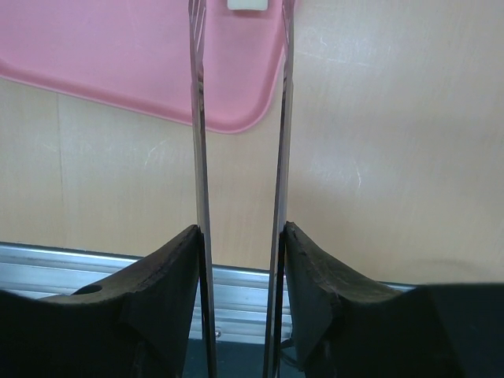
- hand lateral shift for the pink tray near [118, 53]: 3.6 in left.
- approach-axis distance from the gripper tips to the pink tray near [118, 53]: 5.5 in.
